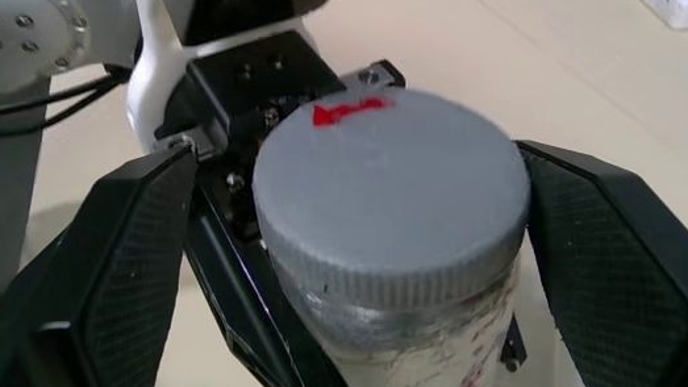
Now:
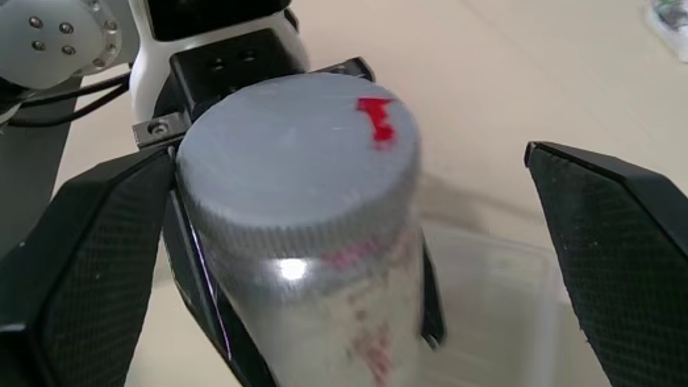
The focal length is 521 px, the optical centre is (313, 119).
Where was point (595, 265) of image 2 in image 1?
on the gripper
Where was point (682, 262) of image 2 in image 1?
on the gripper
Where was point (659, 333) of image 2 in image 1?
on the gripper
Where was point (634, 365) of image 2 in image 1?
on the gripper
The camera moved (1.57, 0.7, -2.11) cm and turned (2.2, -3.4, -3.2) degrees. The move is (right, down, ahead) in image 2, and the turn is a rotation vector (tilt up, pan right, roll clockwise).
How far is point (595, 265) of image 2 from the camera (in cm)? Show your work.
Same point in image 1: it moves with the camera, so can't triangulate
Depth ≈ 7.9 cm
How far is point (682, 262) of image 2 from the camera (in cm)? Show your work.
Same point in image 1: it moves with the camera, so can't triangulate
Depth ≈ 6.1 cm
